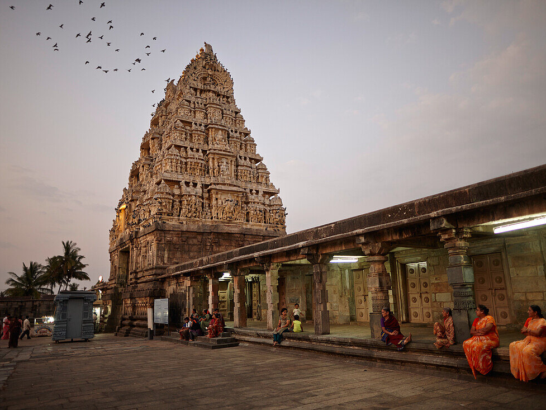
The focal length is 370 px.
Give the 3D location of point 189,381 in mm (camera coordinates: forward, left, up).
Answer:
(7408, 1653, -3510)

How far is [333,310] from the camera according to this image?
15222 mm

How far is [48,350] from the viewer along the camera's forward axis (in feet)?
49.2

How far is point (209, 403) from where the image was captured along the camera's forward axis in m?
5.75

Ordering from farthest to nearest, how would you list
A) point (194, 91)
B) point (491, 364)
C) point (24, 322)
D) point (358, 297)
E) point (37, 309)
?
point (37, 309) → point (194, 91) → point (24, 322) → point (358, 297) → point (491, 364)

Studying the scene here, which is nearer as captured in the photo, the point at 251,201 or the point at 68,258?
the point at 251,201

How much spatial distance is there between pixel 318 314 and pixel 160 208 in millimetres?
14341

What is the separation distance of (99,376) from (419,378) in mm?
6898

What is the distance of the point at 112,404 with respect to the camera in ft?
19.6

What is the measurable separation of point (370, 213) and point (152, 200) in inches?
663

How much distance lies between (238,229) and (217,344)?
11304mm

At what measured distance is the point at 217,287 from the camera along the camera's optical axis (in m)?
16.0

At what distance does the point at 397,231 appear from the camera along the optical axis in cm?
819

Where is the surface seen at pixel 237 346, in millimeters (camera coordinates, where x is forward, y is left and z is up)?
(13208, 1269, -5030)

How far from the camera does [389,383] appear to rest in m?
6.52

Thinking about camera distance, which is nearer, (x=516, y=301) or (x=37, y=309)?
(x=516, y=301)

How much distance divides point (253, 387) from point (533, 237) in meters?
7.48

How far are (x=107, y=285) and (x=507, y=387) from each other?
2922cm

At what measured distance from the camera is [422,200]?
766 cm

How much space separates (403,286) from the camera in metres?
12.5

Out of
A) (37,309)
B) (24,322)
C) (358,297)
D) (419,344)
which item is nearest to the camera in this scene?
(419,344)

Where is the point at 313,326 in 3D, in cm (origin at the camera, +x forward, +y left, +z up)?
(1429, -156, -472)

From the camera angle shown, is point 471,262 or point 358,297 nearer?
point 471,262
